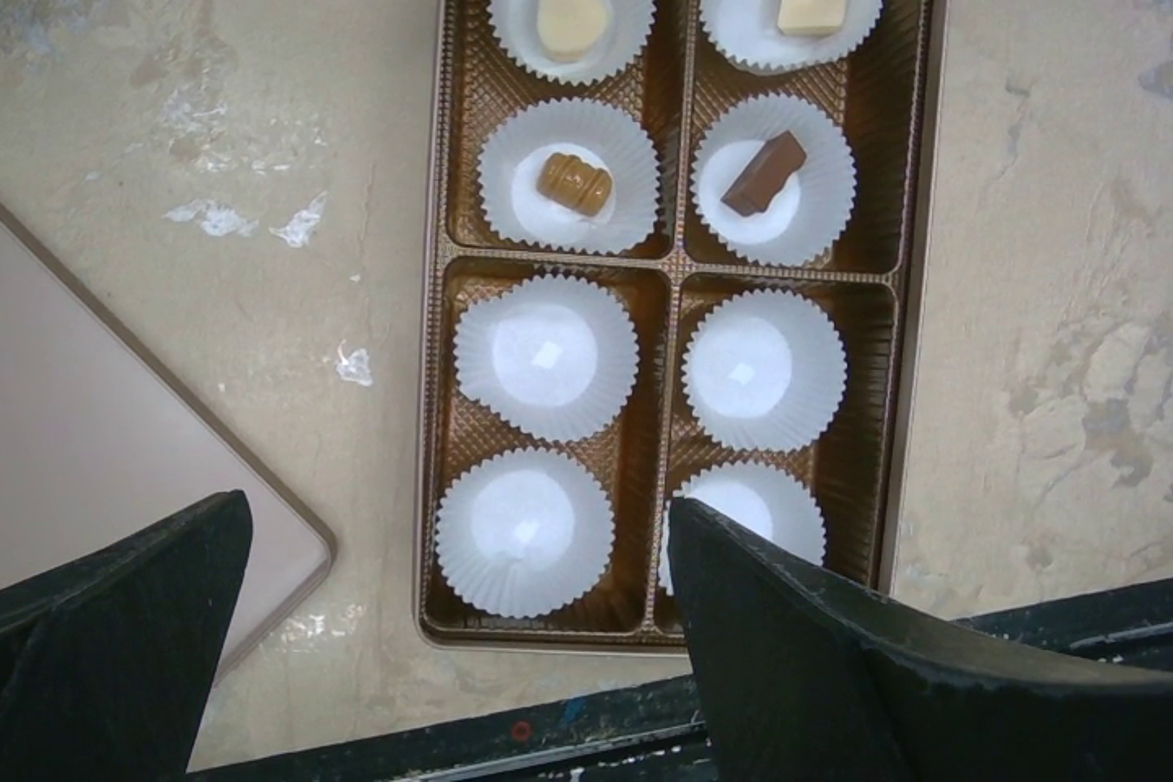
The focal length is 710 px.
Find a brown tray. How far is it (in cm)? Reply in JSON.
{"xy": [681, 85], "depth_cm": 28.2}
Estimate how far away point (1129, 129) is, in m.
0.339
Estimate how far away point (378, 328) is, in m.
0.330
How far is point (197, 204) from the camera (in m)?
0.322
